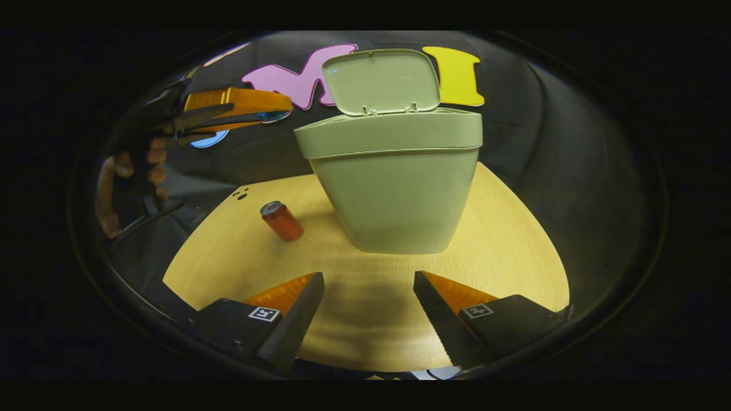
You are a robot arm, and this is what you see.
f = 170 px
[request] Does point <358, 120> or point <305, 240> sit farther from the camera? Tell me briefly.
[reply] Point <305, 240> is further.
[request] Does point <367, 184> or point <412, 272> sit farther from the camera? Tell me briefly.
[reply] Point <412, 272> is further.
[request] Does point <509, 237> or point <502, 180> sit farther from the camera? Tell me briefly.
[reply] Point <502, 180> is further.
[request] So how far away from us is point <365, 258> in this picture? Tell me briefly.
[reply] 316 mm or so.
